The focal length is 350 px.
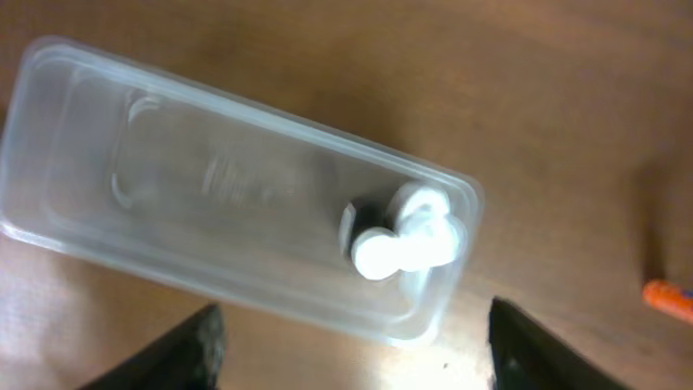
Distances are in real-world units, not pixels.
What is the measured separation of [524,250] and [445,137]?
0.146 m

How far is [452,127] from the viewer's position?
346 millimetres

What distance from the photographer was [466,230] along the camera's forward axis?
1.172ft

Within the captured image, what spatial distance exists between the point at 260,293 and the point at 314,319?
0.061 m

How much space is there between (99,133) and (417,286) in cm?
34.2

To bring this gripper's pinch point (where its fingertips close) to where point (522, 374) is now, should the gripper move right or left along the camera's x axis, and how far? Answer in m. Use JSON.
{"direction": "right", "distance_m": 0.041}

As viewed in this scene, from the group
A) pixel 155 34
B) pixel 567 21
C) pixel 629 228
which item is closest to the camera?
pixel 155 34

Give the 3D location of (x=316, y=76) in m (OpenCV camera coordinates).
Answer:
(-0.025, -0.111, 0.333)

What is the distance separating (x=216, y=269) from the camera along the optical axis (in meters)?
0.346

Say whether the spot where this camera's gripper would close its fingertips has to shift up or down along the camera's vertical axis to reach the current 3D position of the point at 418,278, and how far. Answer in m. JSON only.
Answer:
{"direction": "down", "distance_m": 0.052}

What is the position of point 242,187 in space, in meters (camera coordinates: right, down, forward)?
(-0.097, -0.006, 0.338)

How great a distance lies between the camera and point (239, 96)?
331 mm

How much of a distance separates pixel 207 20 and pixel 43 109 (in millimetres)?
172

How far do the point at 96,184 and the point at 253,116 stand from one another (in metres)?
0.163

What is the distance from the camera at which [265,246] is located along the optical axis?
0.346 meters

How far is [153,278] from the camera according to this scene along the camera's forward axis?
0.344 metres

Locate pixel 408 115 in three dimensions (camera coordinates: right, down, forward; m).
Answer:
(0.064, -0.076, 0.342)

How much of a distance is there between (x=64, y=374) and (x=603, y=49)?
2.074 feet

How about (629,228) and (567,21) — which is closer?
(567,21)

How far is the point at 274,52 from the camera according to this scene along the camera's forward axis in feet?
1.080

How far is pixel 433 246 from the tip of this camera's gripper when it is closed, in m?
0.164

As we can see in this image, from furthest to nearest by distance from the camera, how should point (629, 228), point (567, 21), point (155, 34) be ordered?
1. point (629, 228)
2. point (567, 21)
3. point (155, 34)

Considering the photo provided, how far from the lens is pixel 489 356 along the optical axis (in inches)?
14.68

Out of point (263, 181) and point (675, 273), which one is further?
point (675, 273)

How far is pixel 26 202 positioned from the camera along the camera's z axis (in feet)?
1.075

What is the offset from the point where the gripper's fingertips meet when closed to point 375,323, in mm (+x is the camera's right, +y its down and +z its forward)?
(33, 99, 267)

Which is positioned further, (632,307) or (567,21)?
(632,307)
